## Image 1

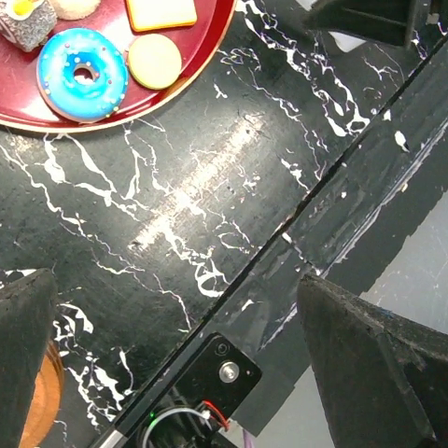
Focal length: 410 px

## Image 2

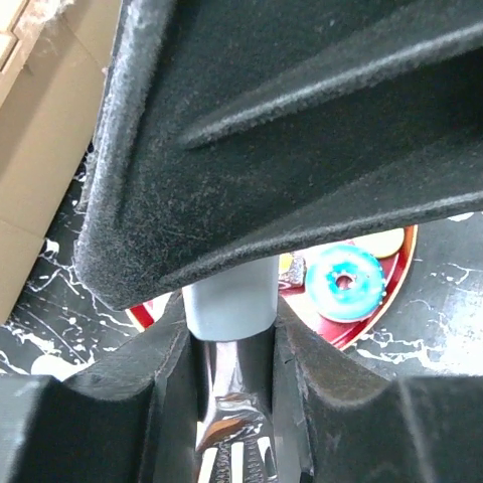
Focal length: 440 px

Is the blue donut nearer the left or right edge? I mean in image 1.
left
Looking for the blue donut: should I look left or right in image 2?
right
